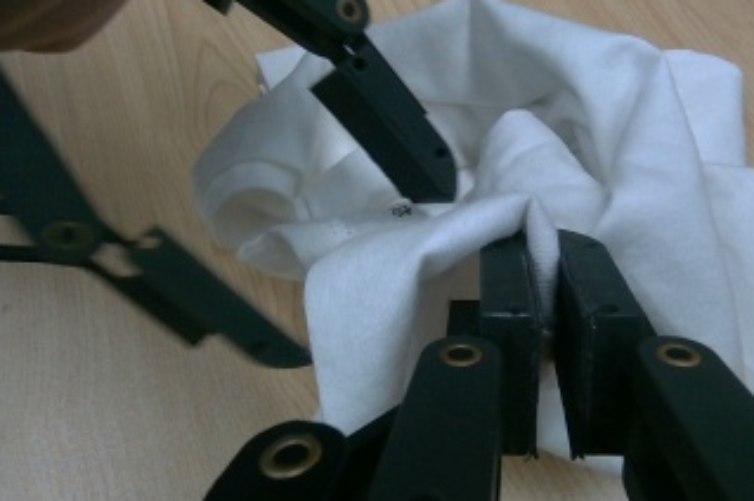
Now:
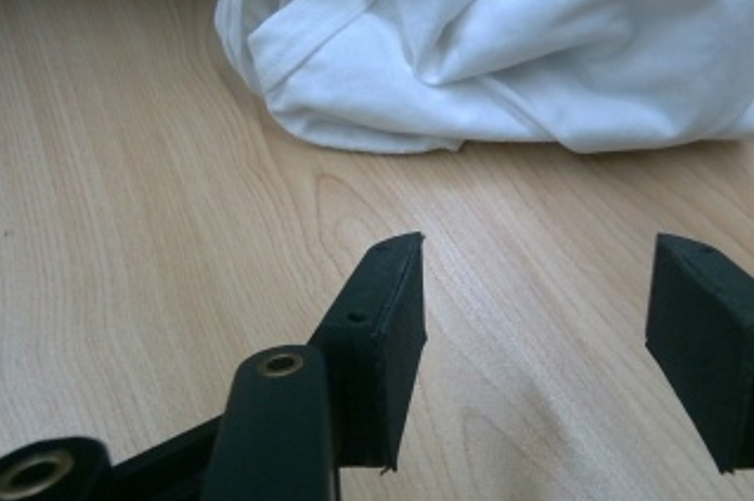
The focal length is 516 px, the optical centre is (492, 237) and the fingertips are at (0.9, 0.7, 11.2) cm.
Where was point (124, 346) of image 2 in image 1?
[100, 425]
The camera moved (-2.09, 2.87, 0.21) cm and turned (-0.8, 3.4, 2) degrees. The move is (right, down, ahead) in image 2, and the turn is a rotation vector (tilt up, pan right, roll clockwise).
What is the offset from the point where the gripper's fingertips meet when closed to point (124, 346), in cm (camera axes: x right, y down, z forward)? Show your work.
Same point in image 1: (100, 425)
Lens distortion: small
Without the rotation = (100, 425) rotated by (0.8, -3.4, -2) degrees = (59, 440)
Disparity in y = 440 - 346 = 94 px
Pixels from centre = 440 - 237 = 203 px
Depth = (focal length × move down - pixels from centre × move ahead) / disparity = (516 × 2.87 - 203 × 0.21) / 94 = (1480.92 - 42.63) / 94 = 1438.29 / 94 = 15.3 cm
Right of the camera ≈ -11.1 cm
Down from the camera ≈ 3.3 cm
Offset = (right, down, depth) - fingertips = (-11.1, 3.3, 15.3) - (0.9, 0.7, 11.2) = (-12.0, 2.6, 4.1) cm
Is that point where the fingertips would close? no
